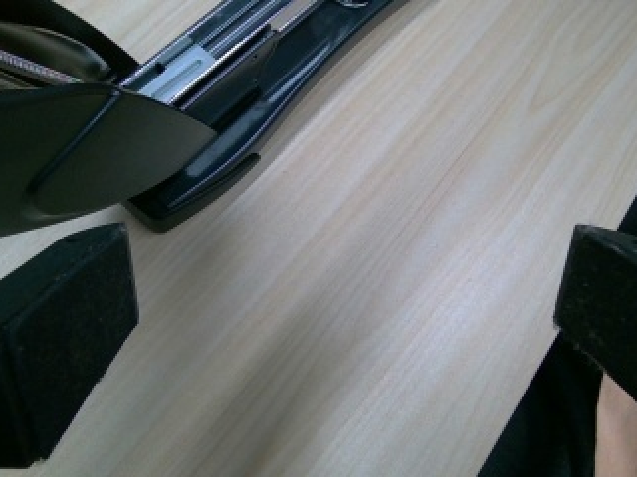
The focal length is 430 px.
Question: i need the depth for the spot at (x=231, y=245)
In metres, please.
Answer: It's 0.169 m away.

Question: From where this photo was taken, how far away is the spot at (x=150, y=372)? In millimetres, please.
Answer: Looks like 152 mm.

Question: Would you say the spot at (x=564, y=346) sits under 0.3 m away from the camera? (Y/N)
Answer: Y

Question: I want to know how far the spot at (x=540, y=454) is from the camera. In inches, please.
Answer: The depth is 6.7 in.

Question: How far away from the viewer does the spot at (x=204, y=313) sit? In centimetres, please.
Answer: It's about 16.1 cm away.

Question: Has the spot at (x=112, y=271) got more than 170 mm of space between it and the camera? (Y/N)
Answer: N

